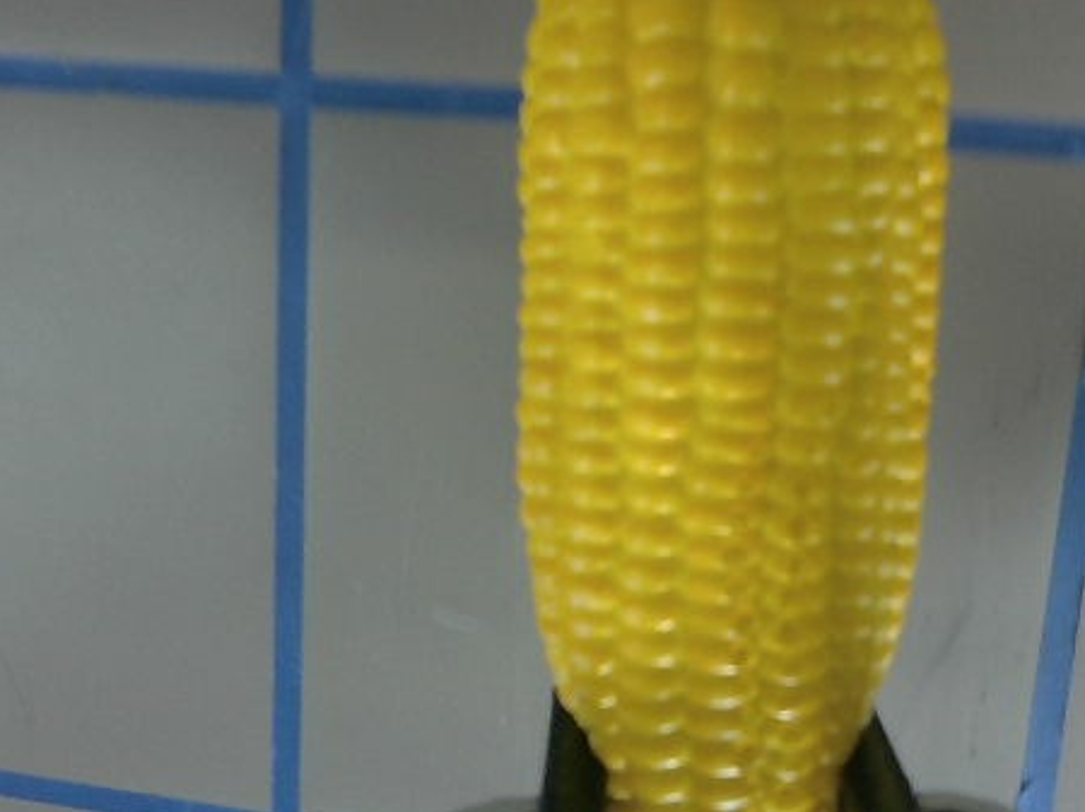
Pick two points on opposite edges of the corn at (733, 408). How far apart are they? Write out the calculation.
True size ≈ 5.0 cm
Opposite edges: (519, 406), (926, 410)
Apparent size = √((926 − 519)² + (410 − 406)²) = 407 px
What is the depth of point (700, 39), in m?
0.12
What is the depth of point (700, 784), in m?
0.14
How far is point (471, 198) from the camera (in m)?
0.33
